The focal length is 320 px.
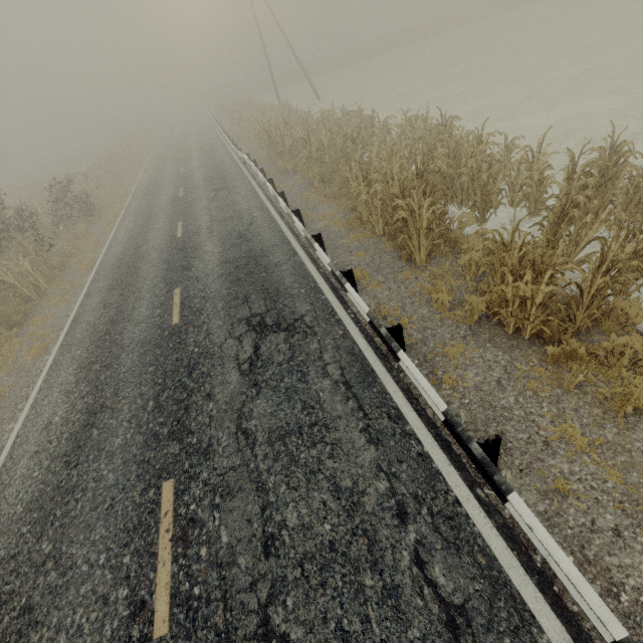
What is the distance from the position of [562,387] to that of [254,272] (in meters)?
7.09

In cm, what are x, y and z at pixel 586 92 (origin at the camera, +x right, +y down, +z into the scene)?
(1182, -1020, 1435)

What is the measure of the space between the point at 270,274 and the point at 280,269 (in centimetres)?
30

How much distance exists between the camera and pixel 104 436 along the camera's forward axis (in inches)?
228

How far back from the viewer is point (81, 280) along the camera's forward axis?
12367 mm

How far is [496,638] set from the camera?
112 inches

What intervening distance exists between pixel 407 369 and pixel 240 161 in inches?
765

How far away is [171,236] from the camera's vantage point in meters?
12.6

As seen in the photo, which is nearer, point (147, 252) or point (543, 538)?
point (543, 538)

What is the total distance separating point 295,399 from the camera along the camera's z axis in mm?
5281

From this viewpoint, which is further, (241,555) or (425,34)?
(425,34)

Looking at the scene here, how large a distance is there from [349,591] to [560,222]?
22.9ft

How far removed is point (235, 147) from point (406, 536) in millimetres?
22122

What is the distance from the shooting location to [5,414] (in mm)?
7582

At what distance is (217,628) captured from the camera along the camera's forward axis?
3355 millimetres

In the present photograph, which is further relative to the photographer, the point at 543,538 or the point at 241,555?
the point at 241,555

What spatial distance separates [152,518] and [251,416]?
185 centimetres

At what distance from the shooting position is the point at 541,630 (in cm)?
282

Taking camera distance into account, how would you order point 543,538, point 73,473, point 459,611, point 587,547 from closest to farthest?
point 543,538 < point 459,611 < point 587,547 < point 73,473

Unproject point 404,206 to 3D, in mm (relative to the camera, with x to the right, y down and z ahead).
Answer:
(1692, -2348, 6562)

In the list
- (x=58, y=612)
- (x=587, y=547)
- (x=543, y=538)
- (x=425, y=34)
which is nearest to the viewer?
(x=543, y=538)

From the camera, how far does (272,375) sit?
5801 mm
